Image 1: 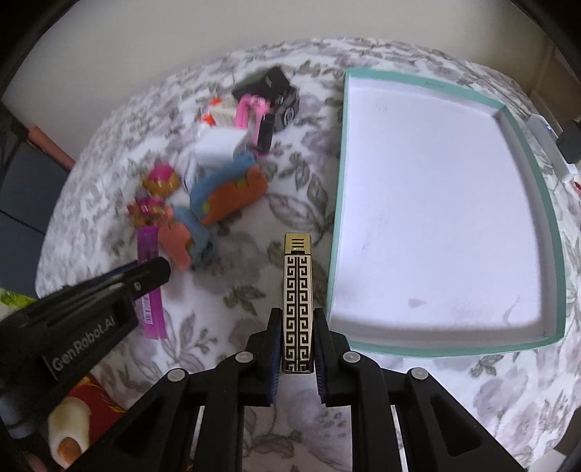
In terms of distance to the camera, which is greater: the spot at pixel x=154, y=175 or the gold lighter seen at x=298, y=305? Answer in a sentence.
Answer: The spot at pixel x=154, y=175 is further.
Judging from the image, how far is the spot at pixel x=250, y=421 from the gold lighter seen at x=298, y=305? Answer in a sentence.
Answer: I get 0.119 meters.
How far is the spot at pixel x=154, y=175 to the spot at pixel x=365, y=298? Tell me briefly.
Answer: About 0.241 meters, straight-line.
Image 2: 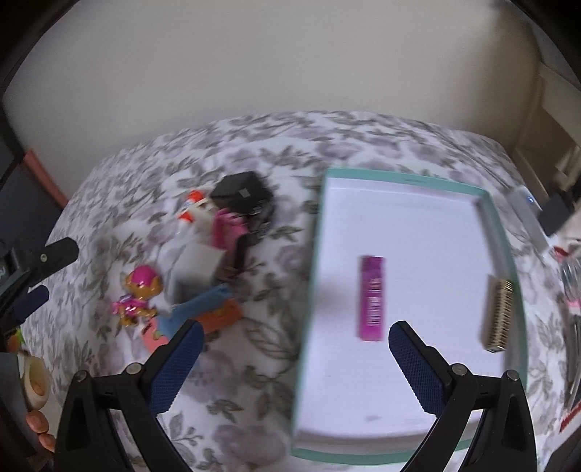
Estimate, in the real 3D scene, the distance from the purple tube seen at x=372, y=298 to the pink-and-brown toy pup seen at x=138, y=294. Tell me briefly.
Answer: About 0.250 meters, straight-line.
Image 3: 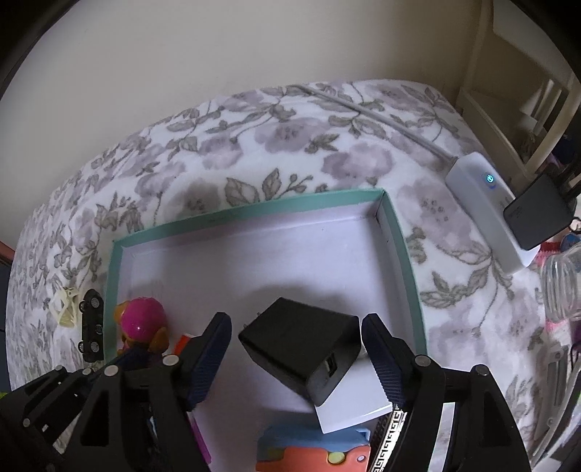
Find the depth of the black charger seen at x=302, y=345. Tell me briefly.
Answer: 0.092 meters.
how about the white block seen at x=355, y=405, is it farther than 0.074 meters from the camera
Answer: Yes
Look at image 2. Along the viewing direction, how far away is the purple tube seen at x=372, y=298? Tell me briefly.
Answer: Maybe 0.187 meters.
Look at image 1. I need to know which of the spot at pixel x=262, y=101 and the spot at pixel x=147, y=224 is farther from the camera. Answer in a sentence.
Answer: The spot at pixel x=147, y=224 is the more distant one.
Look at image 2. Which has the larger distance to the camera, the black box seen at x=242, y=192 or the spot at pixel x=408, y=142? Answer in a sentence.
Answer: The spot at pixel x=408, y=142 is more distant.
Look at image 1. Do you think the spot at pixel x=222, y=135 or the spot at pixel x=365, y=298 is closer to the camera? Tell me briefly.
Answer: Looks like the spot at pixel x=365, y=298.
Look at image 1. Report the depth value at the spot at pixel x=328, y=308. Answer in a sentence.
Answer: I'd estimate 0.149 meters.
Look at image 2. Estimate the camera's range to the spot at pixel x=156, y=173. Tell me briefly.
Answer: Somewhere near 0.369 meters.
